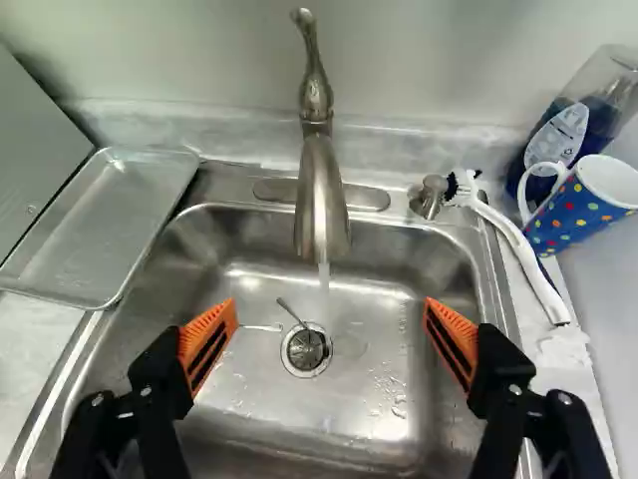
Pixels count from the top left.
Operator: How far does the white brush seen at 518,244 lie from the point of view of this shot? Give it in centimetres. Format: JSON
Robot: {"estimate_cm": 36.0}
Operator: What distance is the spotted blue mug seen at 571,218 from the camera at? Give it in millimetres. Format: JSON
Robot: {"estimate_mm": 294}
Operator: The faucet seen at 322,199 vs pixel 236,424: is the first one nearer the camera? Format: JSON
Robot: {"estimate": true}
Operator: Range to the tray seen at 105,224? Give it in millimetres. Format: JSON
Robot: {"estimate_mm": 413}
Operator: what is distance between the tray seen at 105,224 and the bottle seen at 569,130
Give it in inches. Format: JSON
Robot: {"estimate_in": 28.5}
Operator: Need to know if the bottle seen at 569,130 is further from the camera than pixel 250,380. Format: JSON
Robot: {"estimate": false}
